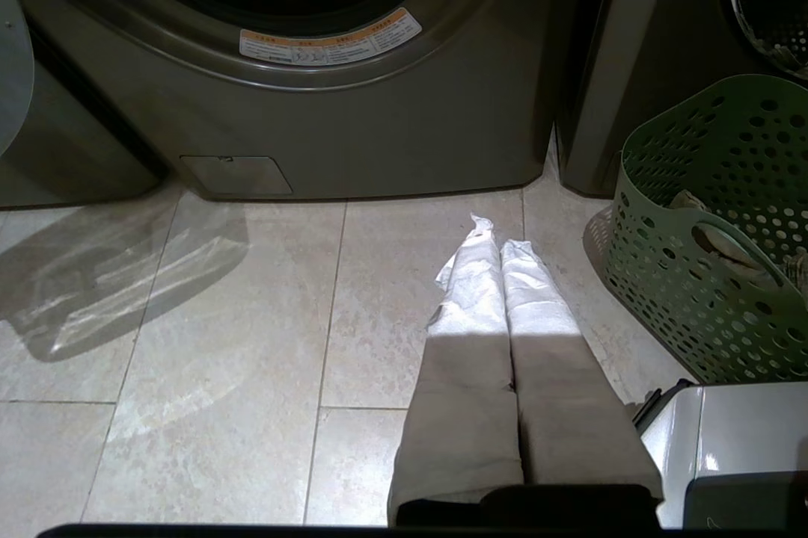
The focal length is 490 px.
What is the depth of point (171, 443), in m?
0.75
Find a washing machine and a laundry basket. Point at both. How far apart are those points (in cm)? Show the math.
Washing machine: pixel (335, 98), depth ~ 67.4 cm
Laundry basket: pixel (754, 146), depth ~ 68.7 cm
Gap in the image plane ~ 59.1 cm
Depth gap = 68.7 - 67.4 = 1.3 cm
Total distance = sqrt(gap in the image plane**2 + depth gap**2) = sqrt(59.1**2 + 1.3**2) = 59.1 cm
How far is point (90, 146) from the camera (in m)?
0.78
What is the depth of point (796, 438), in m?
0.49
